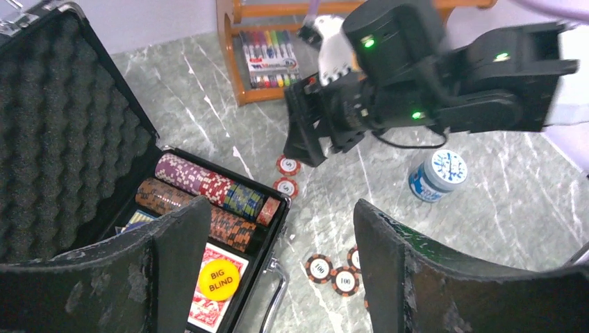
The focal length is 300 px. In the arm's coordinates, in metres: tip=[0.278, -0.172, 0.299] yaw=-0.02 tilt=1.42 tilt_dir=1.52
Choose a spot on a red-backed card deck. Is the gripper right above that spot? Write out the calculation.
Red-backed card deck: pixel (207, 310)
Going straight down, the gripper lands at: (252, 286)
Offset right in the image ≈ -0.050 m
Offset up in the image ≈ -0.027 m
Image right, in the arm's axes = (cos(yaw), sin(yaw)) = (cos(-0.02), sin(-0.02)) = (1.000, -0.020)
Image up, in the arm's axes = (-sin(yaw), cos(yaw)) = (0.020, 1.000)
Move = offset right · image right + offset up · image up = -0.050 · (1.000, -0.020) + (-0.027) · (0.020, 1.000) = (-0.051, -0.026) m
Goal = tip + move = (0.278, -0.172) + (-0.051, -0.026) = (0.227, -0.198) m
Distance to move = √((-0.051)² + (-0.026)²) = 0.057 m
Lined up (within 0.02 m)? 0.057 ≥ 0.02, so no
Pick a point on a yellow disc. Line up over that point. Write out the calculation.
Yellow disc: pixel (219, 273)
Going straight down, the gripper lands at: (252, 286)
Offset right in the image ≈ -0.040 m
Offset up in the image ≈ 0.013 m
Image right, in the arm's axes = (cos(yaw), sin(yaw)) = (cos(-0.02), sin(-0.02)) = (1.000, -0.020)
Image up, in the arm's axes = (-sin(yaw), cos(yaw)) = (0.020, 1.000)
Move = offset right · image right + offset up · image up = -0.040 · (1.000, -0.020) + 0.013 · (0.020, 1.000) = (-0.040, 0.014) m
Goal = tip + move = (0.278, -0.172) + (-0.040, 0.014) = (0.238, -0.158) m
Distance to move = √((-0.040)² + 0.014²) = 0.042 m
Lined up before the move (within 0.02 m)? 0.042 ≥ 0.02, so no
